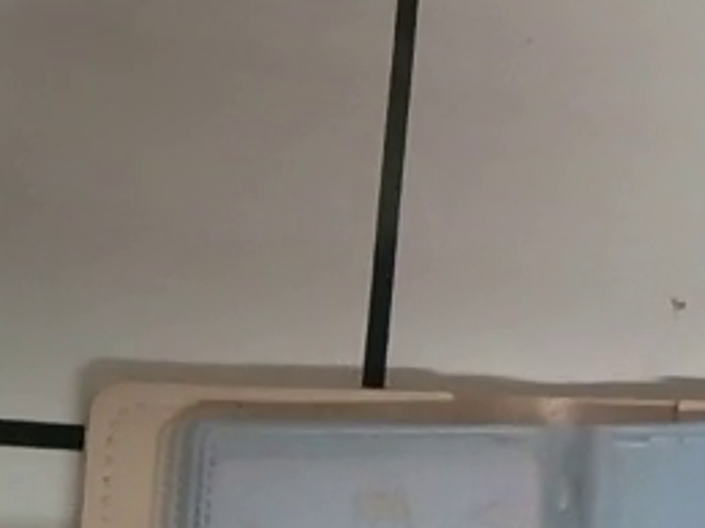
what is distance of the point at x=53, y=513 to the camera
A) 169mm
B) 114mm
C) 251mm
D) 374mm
A
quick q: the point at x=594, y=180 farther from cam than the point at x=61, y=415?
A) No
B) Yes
B
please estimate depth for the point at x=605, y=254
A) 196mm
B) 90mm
A
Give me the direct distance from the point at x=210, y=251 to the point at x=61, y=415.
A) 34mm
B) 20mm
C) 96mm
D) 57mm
A
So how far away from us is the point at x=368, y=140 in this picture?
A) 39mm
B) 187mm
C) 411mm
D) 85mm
B
